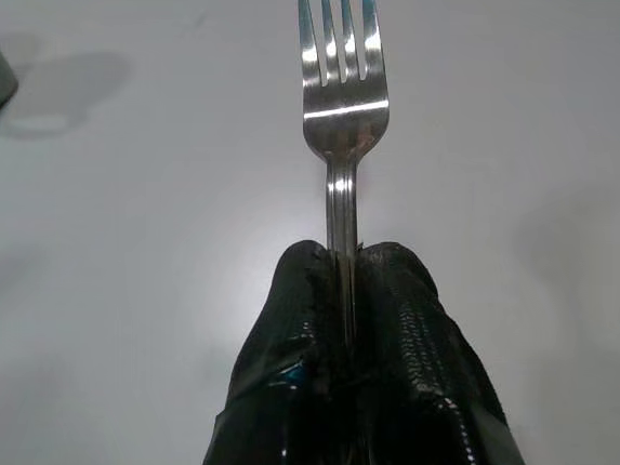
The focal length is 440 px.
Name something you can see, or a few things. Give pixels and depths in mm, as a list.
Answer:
- fork [343, 115]: 114 mm

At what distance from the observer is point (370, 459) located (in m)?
0.066

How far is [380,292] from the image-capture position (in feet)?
0.256

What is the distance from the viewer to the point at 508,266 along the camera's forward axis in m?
0.178

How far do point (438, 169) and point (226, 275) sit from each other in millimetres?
116

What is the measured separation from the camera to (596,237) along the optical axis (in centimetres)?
18.2

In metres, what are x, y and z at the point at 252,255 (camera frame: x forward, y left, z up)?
(0.195, 0.026, -0.010)

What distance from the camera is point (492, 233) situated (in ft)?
0.623

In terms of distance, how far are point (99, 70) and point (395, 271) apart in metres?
0.316

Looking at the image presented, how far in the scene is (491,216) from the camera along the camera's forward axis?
196 millimetres

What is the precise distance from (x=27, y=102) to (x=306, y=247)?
0.984 feet

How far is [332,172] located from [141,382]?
10.7cm

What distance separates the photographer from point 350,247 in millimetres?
99

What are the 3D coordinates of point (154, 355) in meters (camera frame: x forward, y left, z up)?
(0.167, 0.059, -0.047)

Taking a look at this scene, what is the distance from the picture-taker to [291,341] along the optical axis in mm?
65

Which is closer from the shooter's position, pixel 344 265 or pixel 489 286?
pixel 344 265

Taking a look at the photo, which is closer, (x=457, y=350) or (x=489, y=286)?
(x=457, y=350)
